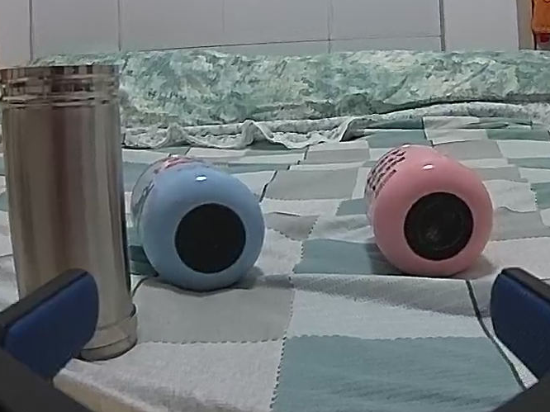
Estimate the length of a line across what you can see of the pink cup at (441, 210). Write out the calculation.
Actual span ≈ 8.5 cm
Edges: (367, 210), (492, 210)
Span in the image = 492 - 367 = 125 px
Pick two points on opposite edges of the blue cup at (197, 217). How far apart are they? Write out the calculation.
Actual span ≈ 8.2 cm
Edges: (168, 282), (219, 169)
Span in the image = √((219 - 168)² + (282 - 169)²) = 124 px
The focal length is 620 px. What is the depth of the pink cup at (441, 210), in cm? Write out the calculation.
Distance from the camera = focal length · actual span / span in the image = 620 · 8.5 / 125 = 42.2 cm
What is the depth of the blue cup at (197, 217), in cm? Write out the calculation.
Distance from the camera = focal length · actual span / span in the image = 620 · 8.2 / 124 = 41.0 cm
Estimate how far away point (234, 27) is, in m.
2.440
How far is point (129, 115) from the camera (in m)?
1.252
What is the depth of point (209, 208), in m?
0.393
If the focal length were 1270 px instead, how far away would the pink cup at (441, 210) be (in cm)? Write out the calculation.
Distance from the camera = focal length · actual span / span in the image = 1270 · 8.5 / 125 = 86.4 cm
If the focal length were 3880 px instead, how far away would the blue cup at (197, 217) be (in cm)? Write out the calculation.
Distance from the camera = focal length · actual span / span in the image = 3880 · 8.2 / 124 = 256.6 cm
